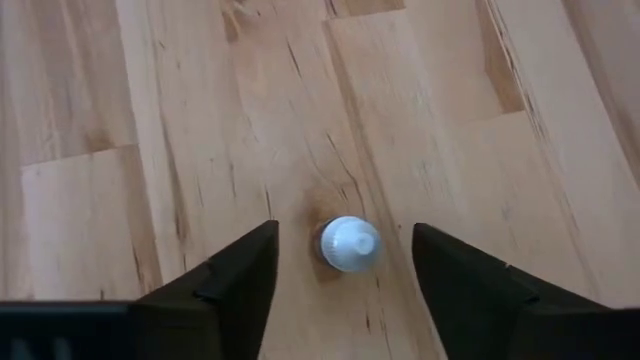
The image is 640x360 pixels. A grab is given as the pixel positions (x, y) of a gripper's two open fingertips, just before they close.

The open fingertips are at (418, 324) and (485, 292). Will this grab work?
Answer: No

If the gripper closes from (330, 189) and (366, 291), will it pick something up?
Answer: Yes

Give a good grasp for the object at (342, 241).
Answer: [[338, 297], [339, 192]]

